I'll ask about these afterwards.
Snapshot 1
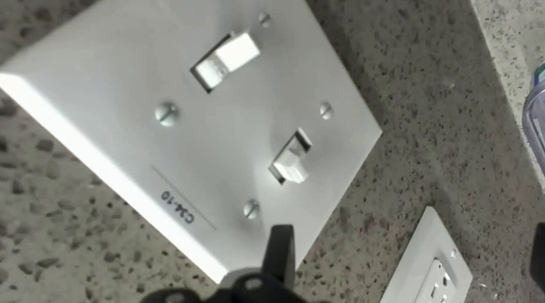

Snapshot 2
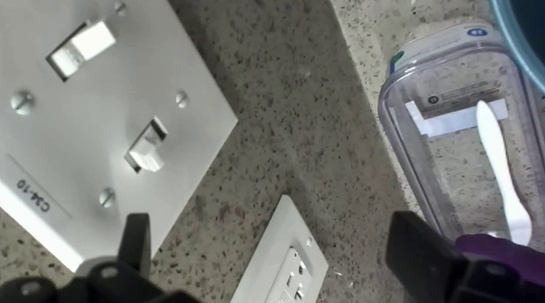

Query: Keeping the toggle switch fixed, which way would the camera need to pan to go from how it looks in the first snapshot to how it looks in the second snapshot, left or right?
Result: right
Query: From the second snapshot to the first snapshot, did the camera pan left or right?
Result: left
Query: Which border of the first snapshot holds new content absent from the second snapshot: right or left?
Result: left
